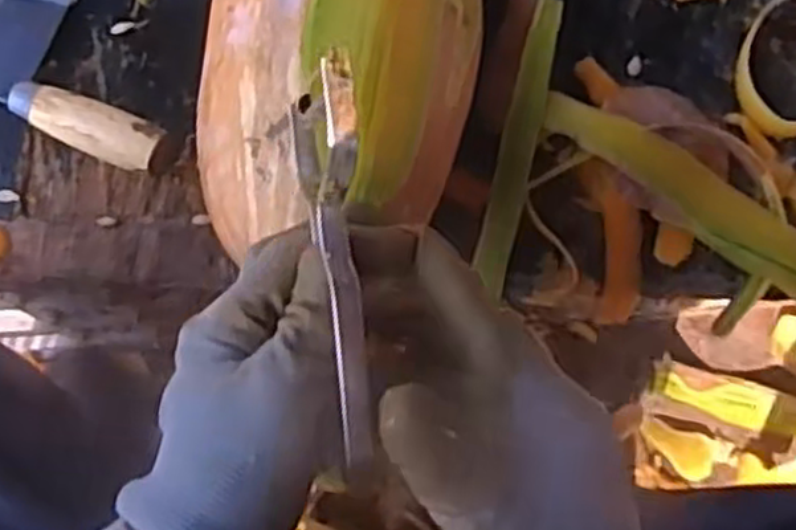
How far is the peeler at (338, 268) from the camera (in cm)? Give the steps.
Edges: (322, 57), (347, 482)
True span: about 14.5 cm
Span in pixels = sqrt((347 - 322)^2 + (482 - 57)^2) = 426 px
Focal length: about 940 px
Distance = focal length * true span / span in pixels = 940 * 14.5 / 426 = 32.0 cm
